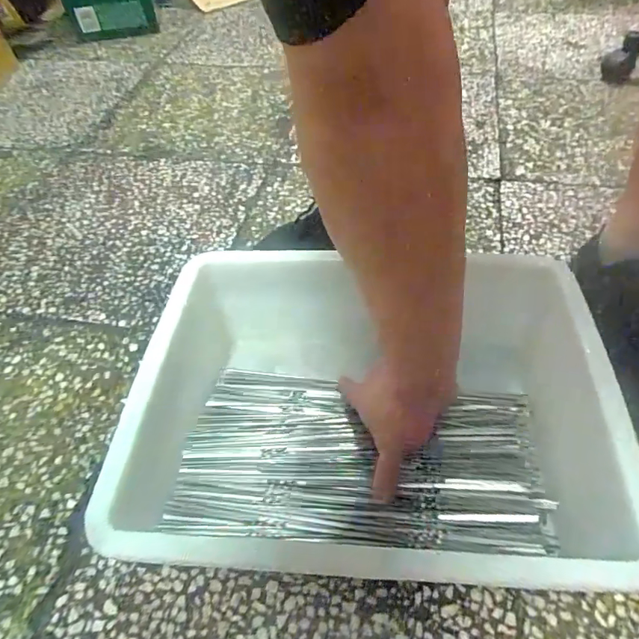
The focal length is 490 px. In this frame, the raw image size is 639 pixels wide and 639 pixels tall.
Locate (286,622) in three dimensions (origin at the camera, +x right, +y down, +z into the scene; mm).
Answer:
(-28, 260, 421)

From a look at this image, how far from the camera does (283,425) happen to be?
51.5cm

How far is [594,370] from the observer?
423 millimetres

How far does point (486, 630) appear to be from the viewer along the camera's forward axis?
407 millimetres

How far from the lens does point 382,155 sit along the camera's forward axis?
0.318 m

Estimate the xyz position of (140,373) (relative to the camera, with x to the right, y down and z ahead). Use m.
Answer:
(-0.161, 0.048, 0.448)

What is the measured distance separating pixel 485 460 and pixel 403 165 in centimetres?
29.8

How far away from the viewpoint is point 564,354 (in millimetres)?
489

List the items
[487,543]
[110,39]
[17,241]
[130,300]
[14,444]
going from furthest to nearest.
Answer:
[110,39]
[17,241]
[130,300]
[14,444]
[487,543]

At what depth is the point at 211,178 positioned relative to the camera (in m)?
0.870

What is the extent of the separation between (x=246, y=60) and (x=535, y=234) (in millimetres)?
840

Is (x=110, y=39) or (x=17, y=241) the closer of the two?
(x=17, y=241)

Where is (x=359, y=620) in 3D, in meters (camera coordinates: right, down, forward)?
(0.035, 0.257, 0.418)

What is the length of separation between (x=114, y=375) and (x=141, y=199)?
368 mm

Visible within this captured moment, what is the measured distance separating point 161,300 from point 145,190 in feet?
0.906

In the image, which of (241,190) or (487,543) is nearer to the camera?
(487,543)

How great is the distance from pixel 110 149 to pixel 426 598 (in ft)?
3.036

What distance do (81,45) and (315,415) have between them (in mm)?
1262

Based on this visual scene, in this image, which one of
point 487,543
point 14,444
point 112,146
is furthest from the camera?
point 112,146

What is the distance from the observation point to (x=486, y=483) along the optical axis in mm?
451

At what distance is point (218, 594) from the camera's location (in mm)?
438

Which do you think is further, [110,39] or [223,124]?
[110,39]

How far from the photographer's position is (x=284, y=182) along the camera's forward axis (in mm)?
847
